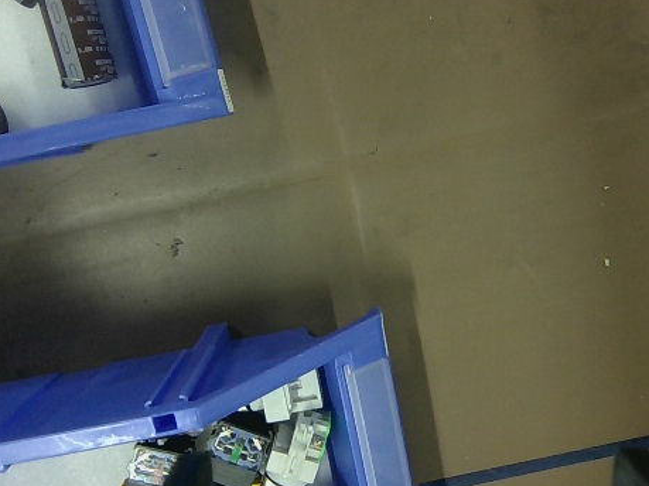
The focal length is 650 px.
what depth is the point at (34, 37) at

40.4 cm.

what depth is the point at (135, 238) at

43.6 cm.

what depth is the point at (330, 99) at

41.6 cm.

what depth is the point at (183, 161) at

42.6 cm.

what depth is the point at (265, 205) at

43.0 cm.

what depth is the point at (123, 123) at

34.2 cm.

